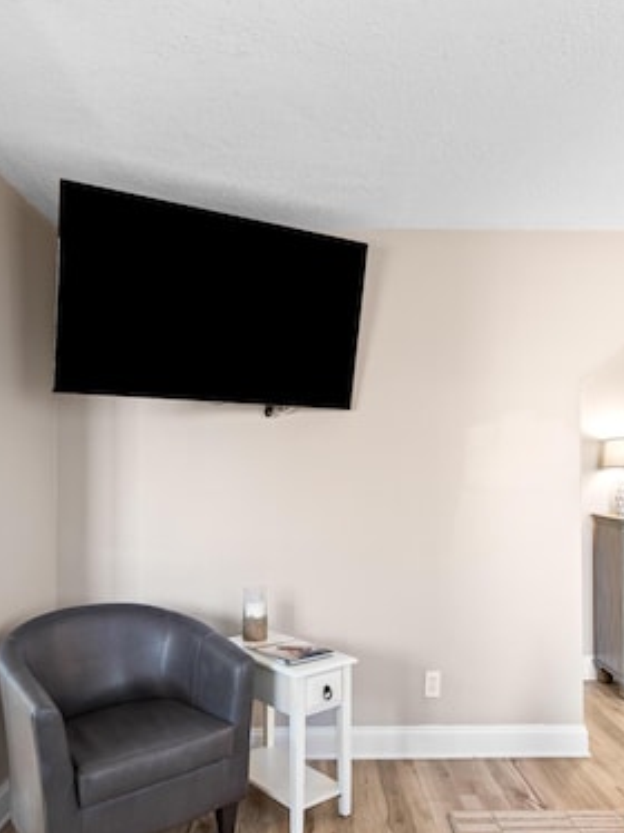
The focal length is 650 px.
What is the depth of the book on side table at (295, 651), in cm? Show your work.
Opposite edges: (246, 645), (333, 653)
Actual size ≈ 32.9 cm
Size in pixels = √((333 − 246)² + (653 − 645)²) = 87 px
Distance = focal length × actual size ÷ size in pixels = 650 × 32.9 ÷ 87 = 245.8 cm
